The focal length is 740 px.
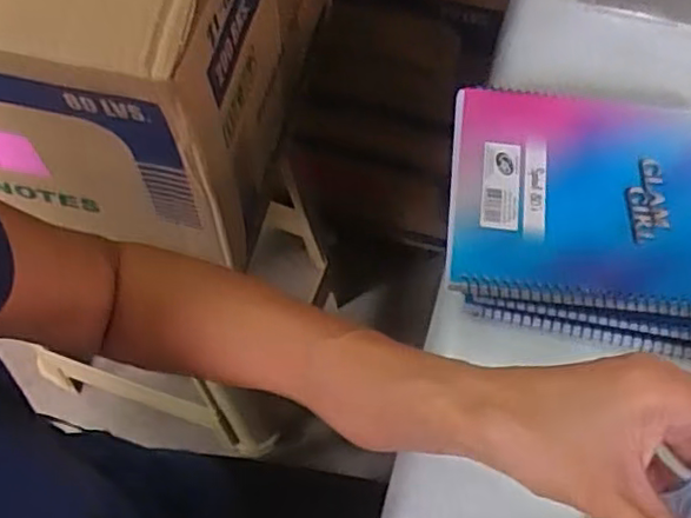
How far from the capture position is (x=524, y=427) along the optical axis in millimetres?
284

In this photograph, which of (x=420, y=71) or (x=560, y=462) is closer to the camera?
(x=560, y=462)

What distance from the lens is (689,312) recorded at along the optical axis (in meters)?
0.44

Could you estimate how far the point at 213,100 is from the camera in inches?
17.88

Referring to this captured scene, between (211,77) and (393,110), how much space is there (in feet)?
1.76

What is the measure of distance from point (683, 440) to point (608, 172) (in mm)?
225

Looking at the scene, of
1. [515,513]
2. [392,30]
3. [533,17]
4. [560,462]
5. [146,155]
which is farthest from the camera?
[392,30]

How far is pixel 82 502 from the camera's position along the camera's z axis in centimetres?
32.0

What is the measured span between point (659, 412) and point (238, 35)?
346 mm

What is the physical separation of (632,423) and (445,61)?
0.64 meters

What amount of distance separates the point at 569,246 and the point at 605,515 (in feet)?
0.71

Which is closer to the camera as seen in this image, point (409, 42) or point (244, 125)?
point (244, 125)

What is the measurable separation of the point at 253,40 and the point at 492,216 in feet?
0.67

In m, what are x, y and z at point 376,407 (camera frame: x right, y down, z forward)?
(0.013, 0.065, 0.318)

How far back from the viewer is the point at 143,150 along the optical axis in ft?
1.60

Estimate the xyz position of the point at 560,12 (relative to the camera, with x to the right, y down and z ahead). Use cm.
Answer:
(17.1, -19.5, 59.0)

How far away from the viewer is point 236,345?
36.0cm

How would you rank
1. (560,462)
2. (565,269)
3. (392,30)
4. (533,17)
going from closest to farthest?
(560,462) < (565,269) < (533,17) < (392,30)

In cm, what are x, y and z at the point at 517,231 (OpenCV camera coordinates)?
(10.8, -1.7, 46.1)

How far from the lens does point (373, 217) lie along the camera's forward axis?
1.23 meters

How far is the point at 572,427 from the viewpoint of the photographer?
0.28m

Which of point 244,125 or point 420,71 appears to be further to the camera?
point 420,71

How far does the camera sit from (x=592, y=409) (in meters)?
0.28
